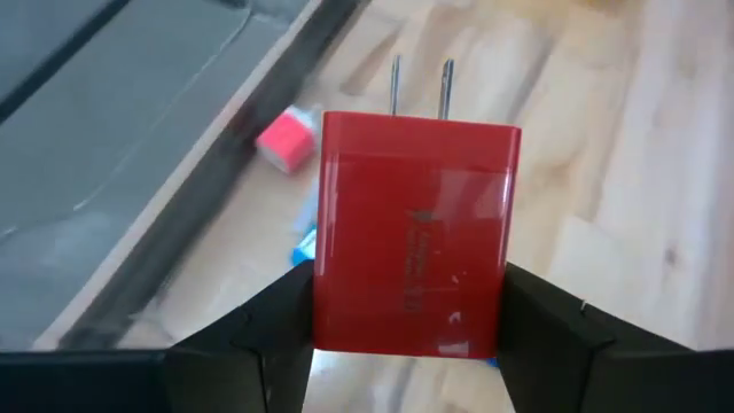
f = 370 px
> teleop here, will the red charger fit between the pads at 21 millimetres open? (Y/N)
N.
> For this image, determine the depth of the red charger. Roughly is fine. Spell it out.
Eighty-three millimetres.
